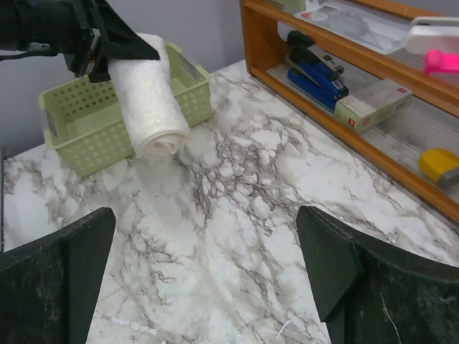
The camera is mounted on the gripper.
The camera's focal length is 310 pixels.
[request] Would the plain white textured towel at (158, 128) remain out ahead of the end effector after it moves 8.5 cm forward?
[a] No [b] Yes
[reply] [b] Yes
[request] Tell me the sideways distance I'd have to cover to line up with the plain white textured towel.
[a] 6.2 cm to the right [b] 6.2 cm to the left
[reply] [b] 6.2 cm to the left
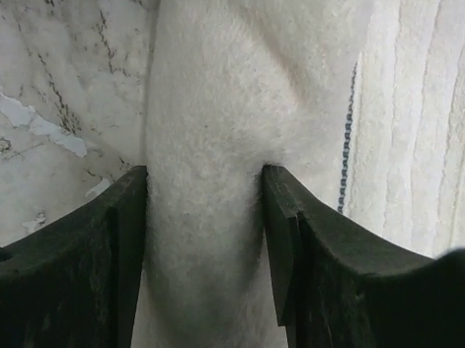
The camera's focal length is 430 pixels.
[request] Would the towel at (286, 4) remain out ahead of the end effector after it moves 1.3 cm forward?
[a] Yes [b] No
[reply] [a] Yes
[request] Tell me the sideways distance I'd have to cover to line up with the towel at (286, 4).
[a] 2.5 cm to the left [b] 2.5 cm to the right
[reply] [b] 2.5 cm to the right
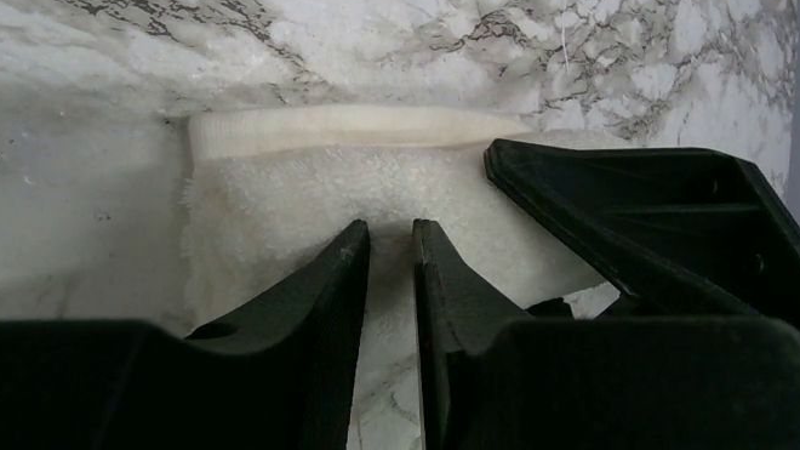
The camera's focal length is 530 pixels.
[request] Tell me the sideways distance I'd have to cover to line up with the plain white textured towel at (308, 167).
[a] 2.2 cm to the right [b] 2.2 cm to the left
[reply] [b] 2.2 cm to the left
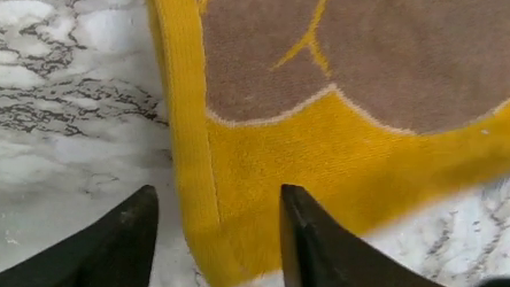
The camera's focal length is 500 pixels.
[request] Tell me the sideways distance I'd have to cover to line up with the towel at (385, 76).
[a] 7.1 cm to the right [b] 7.1 cm to the left
[reply] [a] 7.1 cm to the right
